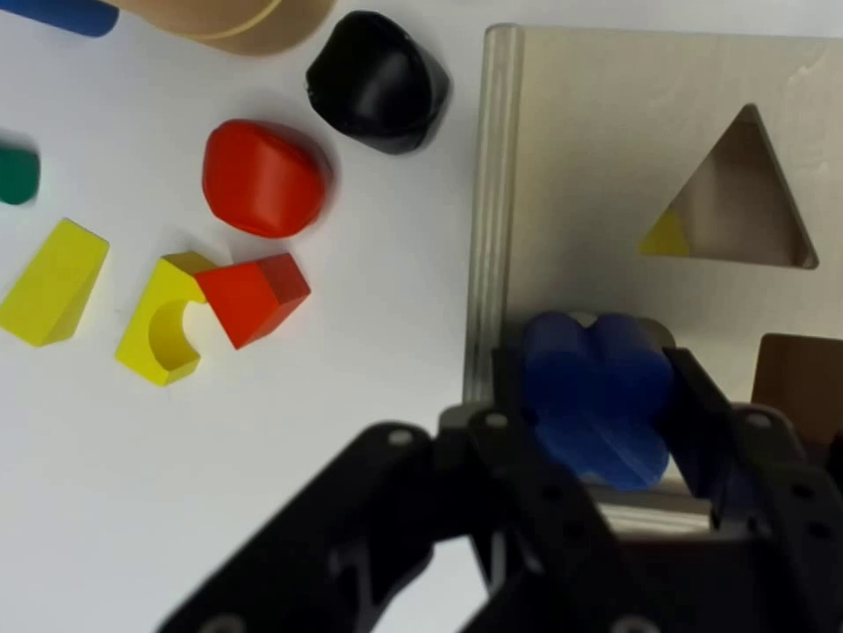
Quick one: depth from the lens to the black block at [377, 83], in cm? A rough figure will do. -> 27 cm.
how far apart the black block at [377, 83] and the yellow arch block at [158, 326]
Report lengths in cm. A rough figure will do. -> 17 cm.
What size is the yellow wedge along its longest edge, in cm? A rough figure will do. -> 7 cm.
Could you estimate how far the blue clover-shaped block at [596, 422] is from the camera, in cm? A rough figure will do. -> 15 cm.
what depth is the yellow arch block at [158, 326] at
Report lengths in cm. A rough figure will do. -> 33 cm.
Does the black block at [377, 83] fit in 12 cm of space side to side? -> Yes.
